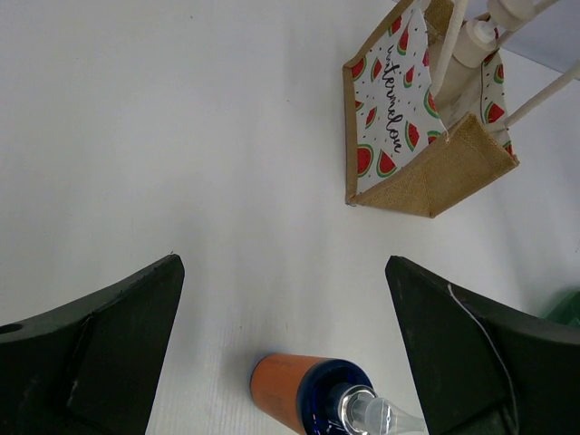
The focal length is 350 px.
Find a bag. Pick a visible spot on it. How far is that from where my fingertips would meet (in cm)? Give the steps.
Where the fingertips would meet: at (286, 266), depth ≈ 14.9 cm
Bag: at (411, 165), depth ≈ 34.7 cm
Ahead = object depth - fingertip depth = 34.7 - 14.9 = 19.8 cm
Right of the fingertips ≈ 12.0 cm
Down from the fingertips ≈ -7.4 cm
Straight-line distance = sqrt(ahead^2 + right^2 + down^2) = sqrt(19.8^2 + 12.0^2 + (-7.4)^2) = 24.3 cm
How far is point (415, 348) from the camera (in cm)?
12.1
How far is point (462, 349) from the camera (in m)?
0.088
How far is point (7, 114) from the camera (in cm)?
33.3
